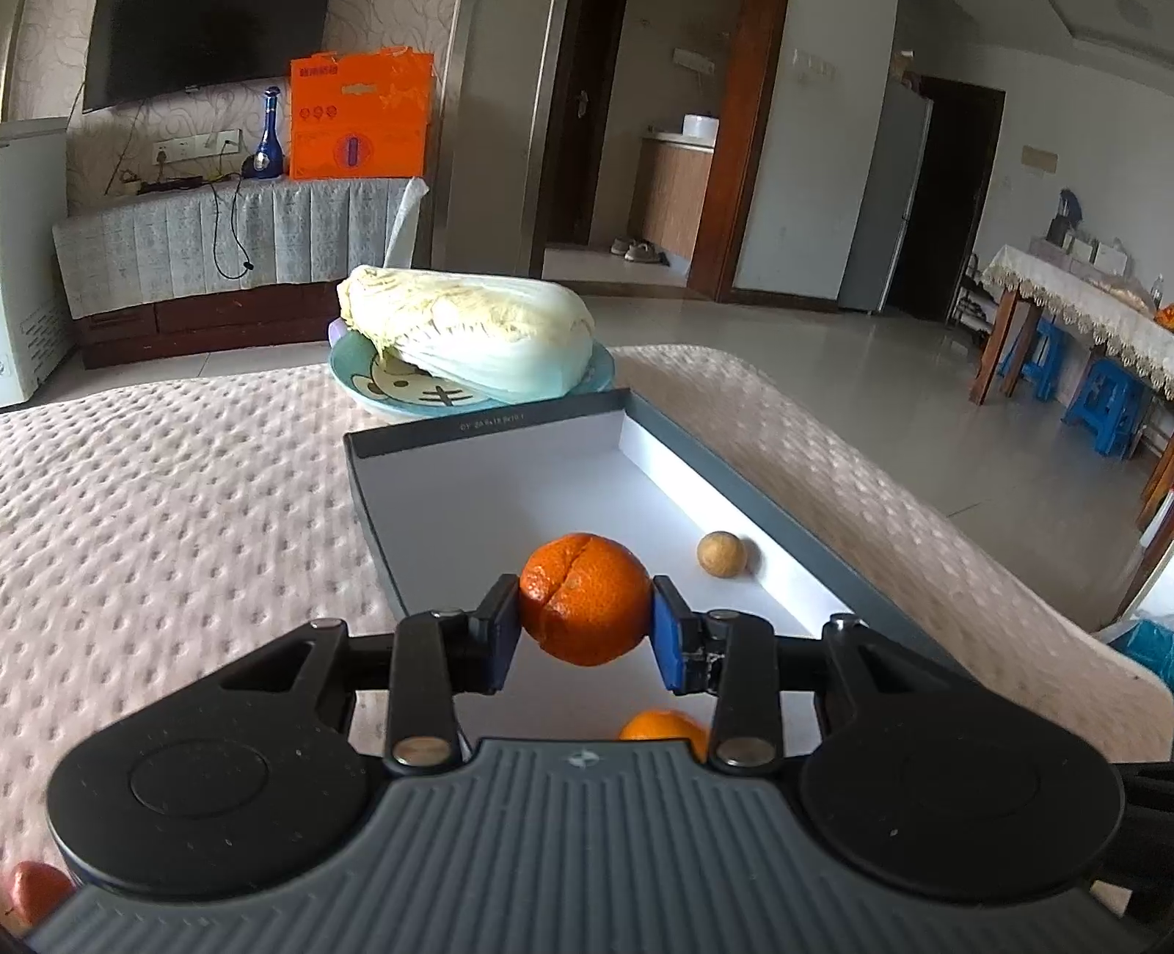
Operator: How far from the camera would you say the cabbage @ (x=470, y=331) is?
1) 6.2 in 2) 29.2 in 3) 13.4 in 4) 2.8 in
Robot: 3) 13.4 in
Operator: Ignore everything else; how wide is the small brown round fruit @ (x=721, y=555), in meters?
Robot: 0.026 m
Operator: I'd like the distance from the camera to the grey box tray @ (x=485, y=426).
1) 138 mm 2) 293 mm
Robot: 2) 293 mm
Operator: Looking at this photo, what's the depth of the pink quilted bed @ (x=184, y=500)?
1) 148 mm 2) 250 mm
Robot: 2) 250 mm
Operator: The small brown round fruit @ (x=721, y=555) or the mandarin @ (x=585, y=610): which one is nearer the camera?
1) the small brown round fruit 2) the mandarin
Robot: 2) the mandarin
